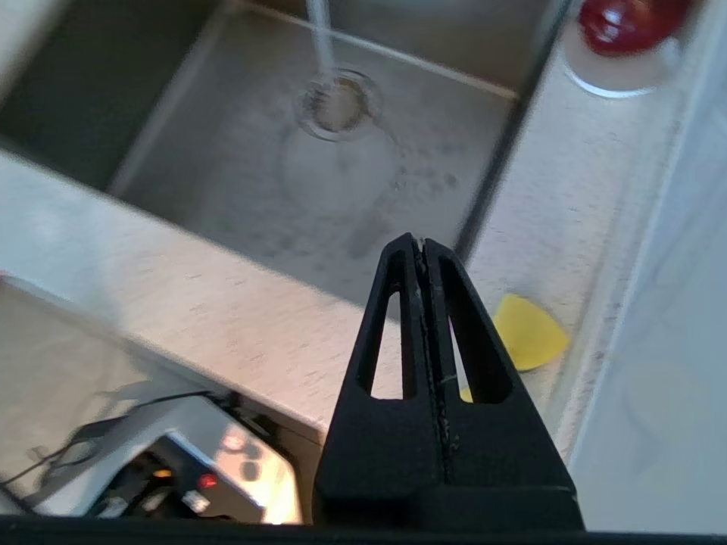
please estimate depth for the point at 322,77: About 755 mm
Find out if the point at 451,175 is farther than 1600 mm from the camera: No
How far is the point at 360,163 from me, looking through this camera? About 717 mm
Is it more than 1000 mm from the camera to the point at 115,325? No
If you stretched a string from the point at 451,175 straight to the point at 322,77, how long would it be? About 255 mm
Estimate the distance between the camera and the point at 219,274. About 439 mm
